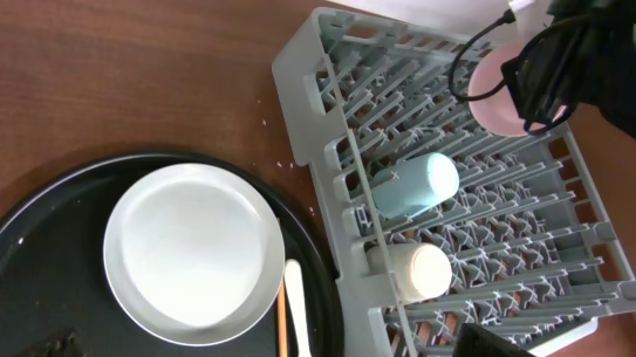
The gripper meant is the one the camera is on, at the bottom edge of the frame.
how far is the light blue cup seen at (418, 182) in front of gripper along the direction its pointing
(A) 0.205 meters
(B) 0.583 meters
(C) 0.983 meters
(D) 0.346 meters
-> D
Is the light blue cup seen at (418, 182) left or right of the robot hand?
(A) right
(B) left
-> A
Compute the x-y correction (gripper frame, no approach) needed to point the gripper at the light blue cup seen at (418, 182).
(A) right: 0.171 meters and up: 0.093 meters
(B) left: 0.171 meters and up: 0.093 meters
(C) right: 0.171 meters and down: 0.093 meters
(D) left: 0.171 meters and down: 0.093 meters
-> C
